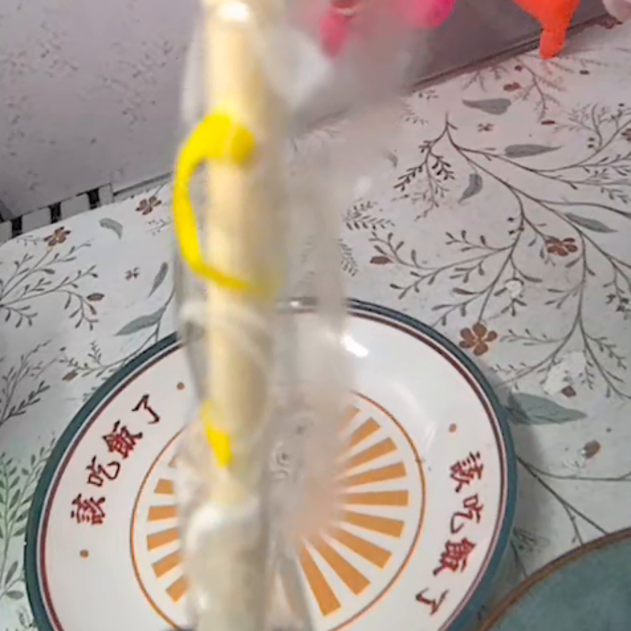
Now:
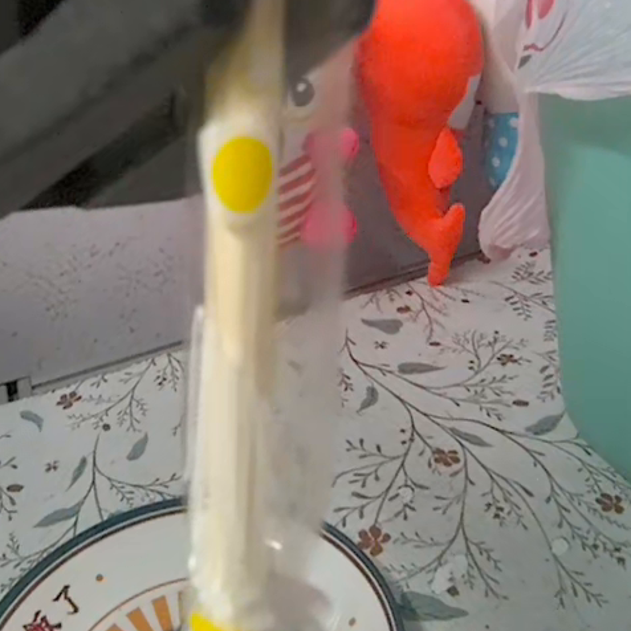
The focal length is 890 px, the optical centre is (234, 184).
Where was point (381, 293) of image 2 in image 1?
[485, 71]
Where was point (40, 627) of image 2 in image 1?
[120, 438]
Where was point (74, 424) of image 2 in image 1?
[154, 230]
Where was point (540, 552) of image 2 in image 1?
out of view
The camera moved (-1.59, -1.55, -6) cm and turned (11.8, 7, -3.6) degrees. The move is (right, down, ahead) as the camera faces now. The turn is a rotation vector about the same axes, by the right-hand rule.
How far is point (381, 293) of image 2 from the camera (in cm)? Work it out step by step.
In image 1: (485, 71)
Lens distortion: small, but non-square pixels can throw off triangulation
Depth ~ 70.9 cm
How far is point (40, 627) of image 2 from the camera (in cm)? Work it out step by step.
In image 1: (120, 438)
Lens distortion: small, but non-square pixels can throw off triangulation
Depth ~ 43.3 cm
